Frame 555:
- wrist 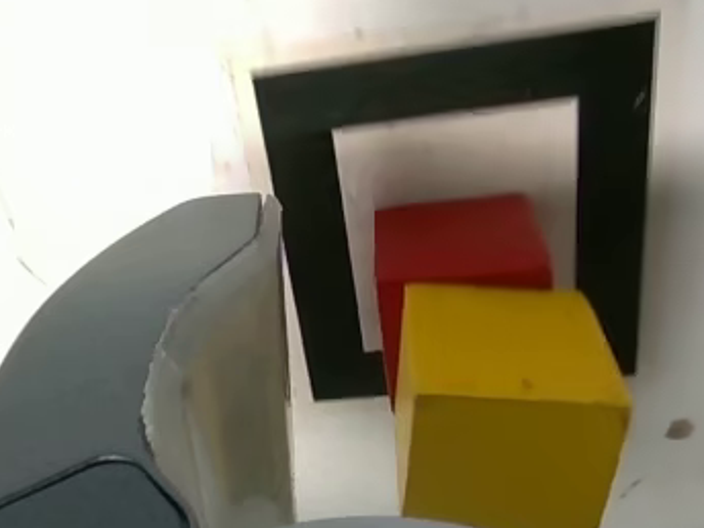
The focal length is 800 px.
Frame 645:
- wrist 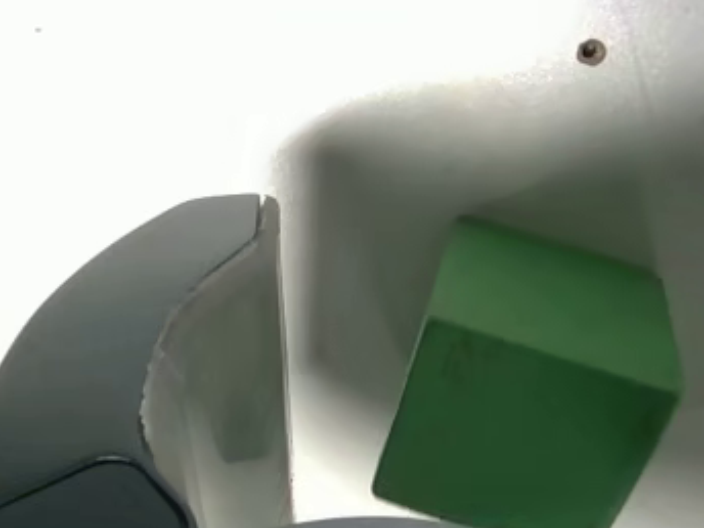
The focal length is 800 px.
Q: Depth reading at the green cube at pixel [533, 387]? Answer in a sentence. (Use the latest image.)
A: I'd say 12.8cm.
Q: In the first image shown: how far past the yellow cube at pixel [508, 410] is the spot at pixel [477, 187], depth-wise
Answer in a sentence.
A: The spot at pixel [477, 187] is 6.3cm farther back.
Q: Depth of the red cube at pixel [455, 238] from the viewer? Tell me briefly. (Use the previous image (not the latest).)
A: 20.0cm from the camera.
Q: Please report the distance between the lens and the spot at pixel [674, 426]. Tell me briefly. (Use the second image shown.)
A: 17.0cm from the camera.
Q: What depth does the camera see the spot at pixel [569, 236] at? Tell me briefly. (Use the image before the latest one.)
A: 22.3cm or so.
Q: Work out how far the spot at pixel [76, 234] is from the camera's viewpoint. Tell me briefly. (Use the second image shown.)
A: 18.3cm or so.
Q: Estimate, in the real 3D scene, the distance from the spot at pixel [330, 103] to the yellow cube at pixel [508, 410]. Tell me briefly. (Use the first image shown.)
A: Roughly 9.2cm.
